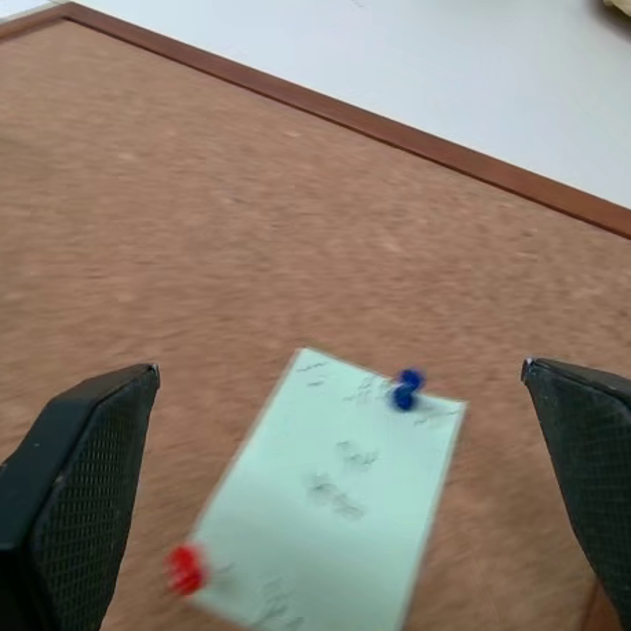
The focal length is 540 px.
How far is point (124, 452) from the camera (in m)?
0.082
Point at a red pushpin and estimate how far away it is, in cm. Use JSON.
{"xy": [186, 564], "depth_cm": 11.2}
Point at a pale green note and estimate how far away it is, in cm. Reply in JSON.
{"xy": [314, 524], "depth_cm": 13.0}
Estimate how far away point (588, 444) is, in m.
0.082
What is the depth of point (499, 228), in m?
0.208
